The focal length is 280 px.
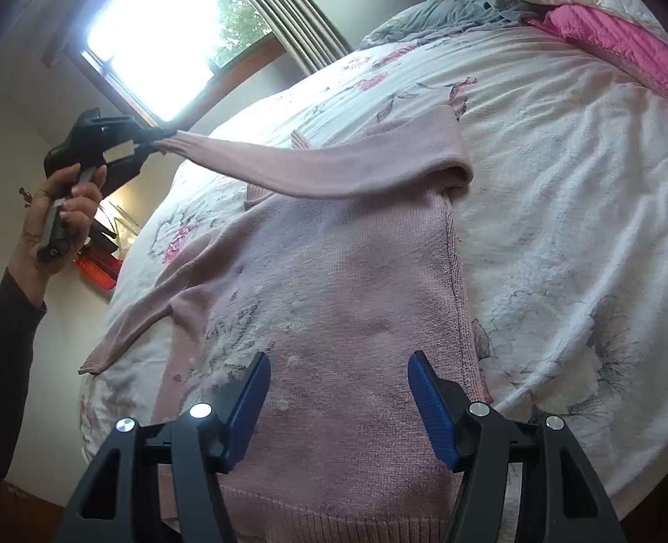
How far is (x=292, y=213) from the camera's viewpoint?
0.39m

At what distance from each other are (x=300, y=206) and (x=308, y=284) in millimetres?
144

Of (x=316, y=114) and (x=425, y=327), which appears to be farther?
(x=316, y=114)

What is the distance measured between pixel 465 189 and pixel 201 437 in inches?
11.02

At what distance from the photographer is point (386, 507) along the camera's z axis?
147mm

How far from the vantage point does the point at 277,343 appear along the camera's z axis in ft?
0.89

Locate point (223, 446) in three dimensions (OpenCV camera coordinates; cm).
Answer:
(-3.3, 5.1, 6.4)

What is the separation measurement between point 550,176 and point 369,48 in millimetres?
1118

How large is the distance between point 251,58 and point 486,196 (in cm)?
208.2

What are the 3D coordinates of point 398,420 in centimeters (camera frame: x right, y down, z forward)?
(4.7, 10.9, 17.7)

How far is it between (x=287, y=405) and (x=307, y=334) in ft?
0.23

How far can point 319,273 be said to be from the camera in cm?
29.2

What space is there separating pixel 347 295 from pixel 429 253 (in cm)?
8.5

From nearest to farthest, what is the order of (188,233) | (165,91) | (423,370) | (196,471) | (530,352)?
(196,471) < (423,370) < (530,352) < (188,233) < (165,91)

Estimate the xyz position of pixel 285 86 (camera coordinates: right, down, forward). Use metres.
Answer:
(-0.361, -1.358, 1.677)

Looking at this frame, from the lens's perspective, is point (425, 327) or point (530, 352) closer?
point (530, 352)

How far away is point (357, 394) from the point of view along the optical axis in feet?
0.68

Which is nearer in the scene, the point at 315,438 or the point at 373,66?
the point at 315,438

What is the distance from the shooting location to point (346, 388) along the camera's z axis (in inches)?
8.40

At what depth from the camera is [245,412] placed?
0.08 m

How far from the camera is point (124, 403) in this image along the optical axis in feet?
1.20

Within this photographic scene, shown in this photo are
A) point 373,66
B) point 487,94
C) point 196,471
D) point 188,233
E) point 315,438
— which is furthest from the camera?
point 373,66

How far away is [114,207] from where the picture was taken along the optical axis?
86.83 inches
